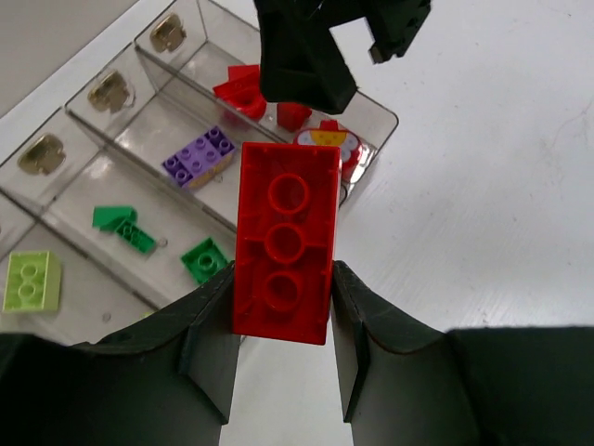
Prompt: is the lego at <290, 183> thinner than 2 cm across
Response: Nope.

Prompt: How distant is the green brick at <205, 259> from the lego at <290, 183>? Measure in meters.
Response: 0.202 m.

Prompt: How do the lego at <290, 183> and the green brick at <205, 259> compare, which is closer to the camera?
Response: The lego.

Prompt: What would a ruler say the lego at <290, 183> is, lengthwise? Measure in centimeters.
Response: 6.6 cm.

